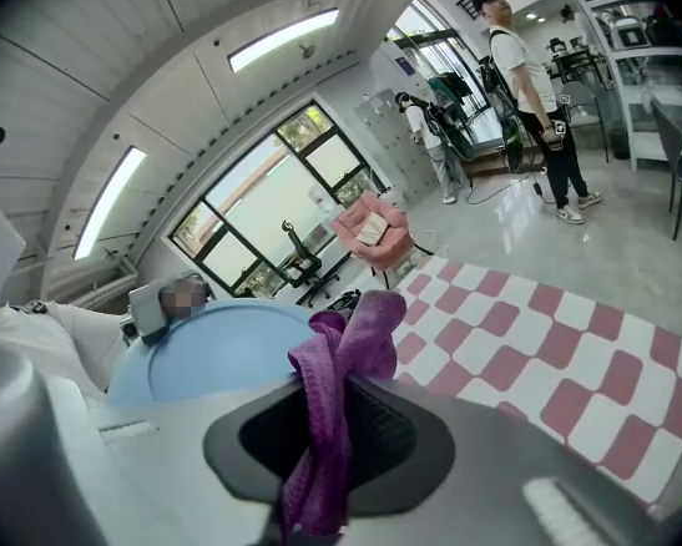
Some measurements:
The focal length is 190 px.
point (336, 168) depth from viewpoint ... 3.21 metres
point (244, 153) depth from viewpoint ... 2.72 metres
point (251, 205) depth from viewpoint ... 3.00 metres
